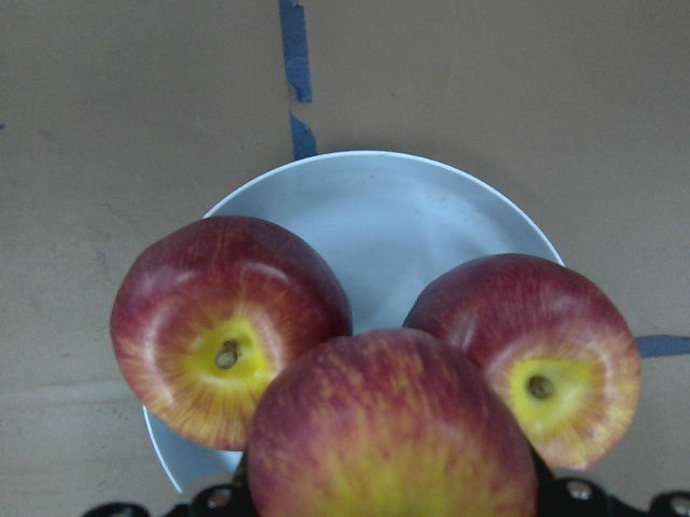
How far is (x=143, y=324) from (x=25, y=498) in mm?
156

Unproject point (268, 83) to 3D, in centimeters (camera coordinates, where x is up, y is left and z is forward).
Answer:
(7.4, 3.3, 21.3)

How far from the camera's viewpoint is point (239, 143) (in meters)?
0.215

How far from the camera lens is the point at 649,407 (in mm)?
228

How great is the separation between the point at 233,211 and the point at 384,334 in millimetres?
97

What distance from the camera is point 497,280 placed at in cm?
15.9

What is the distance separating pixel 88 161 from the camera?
0.217 metres

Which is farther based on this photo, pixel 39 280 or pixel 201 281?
pixel 39 280

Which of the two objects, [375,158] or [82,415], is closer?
[375,158]

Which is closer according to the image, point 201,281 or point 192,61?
point 201,281

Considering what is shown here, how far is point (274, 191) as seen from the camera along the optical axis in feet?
0.643

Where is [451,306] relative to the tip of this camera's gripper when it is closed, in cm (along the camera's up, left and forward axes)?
(4.2, -2.2, 0.1)

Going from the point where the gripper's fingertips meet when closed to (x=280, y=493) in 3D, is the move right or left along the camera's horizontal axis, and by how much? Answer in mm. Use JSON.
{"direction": "left", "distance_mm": 25}

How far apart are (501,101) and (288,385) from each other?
15.8 cm

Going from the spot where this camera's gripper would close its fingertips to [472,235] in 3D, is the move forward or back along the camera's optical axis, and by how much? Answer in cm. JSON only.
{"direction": "forward", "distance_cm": 5.1}

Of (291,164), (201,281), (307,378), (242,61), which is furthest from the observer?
(242,61)

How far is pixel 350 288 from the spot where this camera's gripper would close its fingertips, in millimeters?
73

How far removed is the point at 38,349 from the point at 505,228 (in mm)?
212

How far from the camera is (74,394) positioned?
0.228 meters

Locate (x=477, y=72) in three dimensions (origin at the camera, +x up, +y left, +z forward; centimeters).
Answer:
(7.9, -5.5, 21.2)

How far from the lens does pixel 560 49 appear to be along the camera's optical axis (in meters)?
0.211

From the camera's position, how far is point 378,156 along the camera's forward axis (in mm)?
196

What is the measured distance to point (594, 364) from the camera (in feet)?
0.494

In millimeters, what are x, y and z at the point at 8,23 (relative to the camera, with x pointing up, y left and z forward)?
(100, 144, 210)

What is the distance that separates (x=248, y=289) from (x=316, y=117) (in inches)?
3.80

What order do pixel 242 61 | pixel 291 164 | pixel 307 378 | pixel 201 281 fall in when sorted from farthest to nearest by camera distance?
pixel 242 61 → pixel 291 164 → pixel 201 281 → pixel 307 378

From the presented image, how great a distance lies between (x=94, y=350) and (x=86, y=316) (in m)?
0.016
